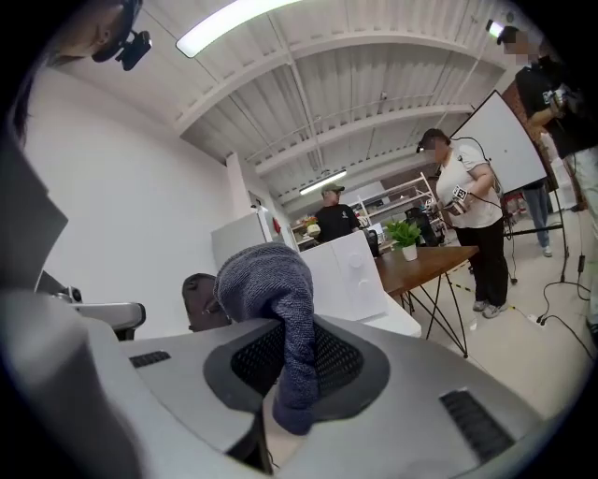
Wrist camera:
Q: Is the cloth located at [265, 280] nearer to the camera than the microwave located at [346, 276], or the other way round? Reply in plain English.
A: Closer: the cloth
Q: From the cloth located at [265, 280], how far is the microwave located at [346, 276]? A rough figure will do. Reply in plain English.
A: 31 centimetres or so.
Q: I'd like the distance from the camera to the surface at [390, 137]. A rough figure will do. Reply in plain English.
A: It's 259 centimetres away.
